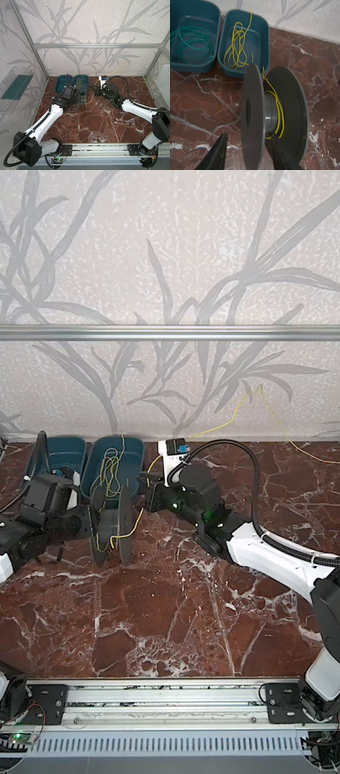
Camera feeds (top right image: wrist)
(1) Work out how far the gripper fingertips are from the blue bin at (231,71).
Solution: 0.210 m
